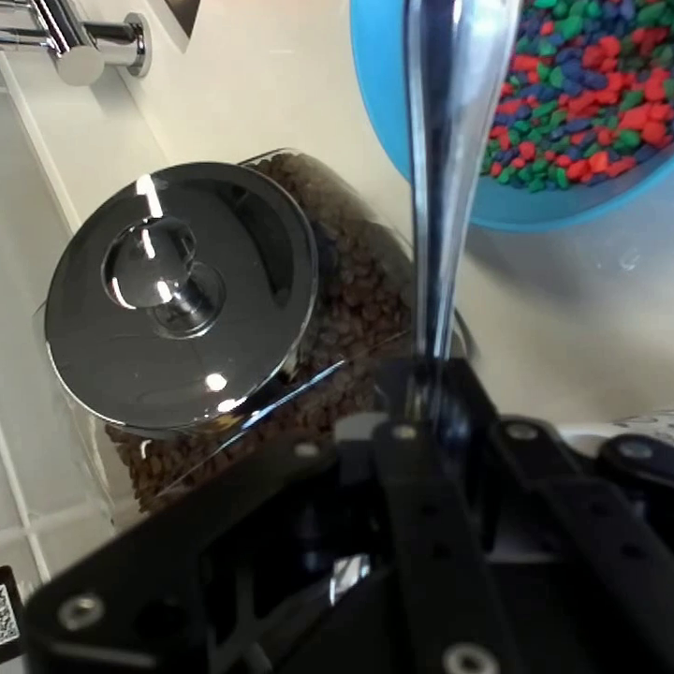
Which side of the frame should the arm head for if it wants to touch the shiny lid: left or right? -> left
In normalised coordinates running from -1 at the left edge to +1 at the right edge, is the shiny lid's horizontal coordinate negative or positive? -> negative
